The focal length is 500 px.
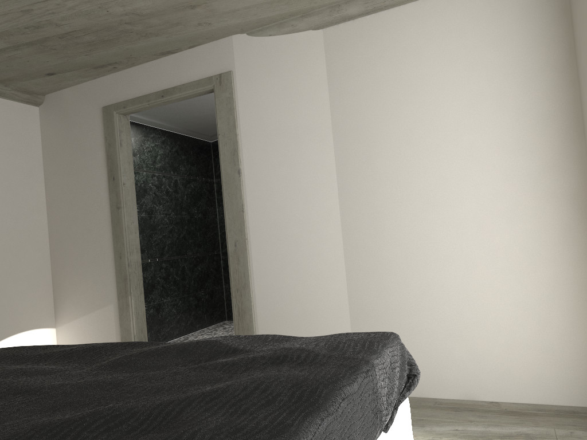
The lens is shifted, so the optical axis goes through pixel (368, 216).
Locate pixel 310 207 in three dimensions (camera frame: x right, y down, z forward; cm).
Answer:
(-43, -7, 373)

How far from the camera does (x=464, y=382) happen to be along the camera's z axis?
3294mm

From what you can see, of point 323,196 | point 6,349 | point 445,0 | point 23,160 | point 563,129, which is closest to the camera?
point 6,349

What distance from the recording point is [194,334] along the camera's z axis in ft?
22.2

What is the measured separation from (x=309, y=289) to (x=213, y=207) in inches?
178

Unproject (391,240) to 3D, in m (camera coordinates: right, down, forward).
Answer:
(0.16, 0.17, 3.50)

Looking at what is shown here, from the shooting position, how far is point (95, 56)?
4062mm

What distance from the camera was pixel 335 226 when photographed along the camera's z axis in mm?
3680

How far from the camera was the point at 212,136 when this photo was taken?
296 inches

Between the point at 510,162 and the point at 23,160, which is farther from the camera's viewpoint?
the point at 23,160

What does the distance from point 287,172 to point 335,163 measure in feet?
1.26

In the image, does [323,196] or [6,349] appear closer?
[6,349]

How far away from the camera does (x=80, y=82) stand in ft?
15.2

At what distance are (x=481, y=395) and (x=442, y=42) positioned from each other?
2335mm

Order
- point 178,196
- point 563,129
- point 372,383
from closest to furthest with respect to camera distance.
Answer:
1. point 372,383
2. point 563,129
3. point 178,196

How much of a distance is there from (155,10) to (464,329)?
2.97 meters

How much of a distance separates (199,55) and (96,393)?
326 cm

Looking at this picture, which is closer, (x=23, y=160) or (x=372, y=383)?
(x=372, y=383)

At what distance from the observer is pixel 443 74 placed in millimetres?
3328

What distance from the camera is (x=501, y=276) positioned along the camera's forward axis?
3183mm

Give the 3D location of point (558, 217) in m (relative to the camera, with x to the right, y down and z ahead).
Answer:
(1.15, 0.01, 3.04)

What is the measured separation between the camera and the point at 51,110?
15.9ft

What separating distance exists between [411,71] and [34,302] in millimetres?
4055
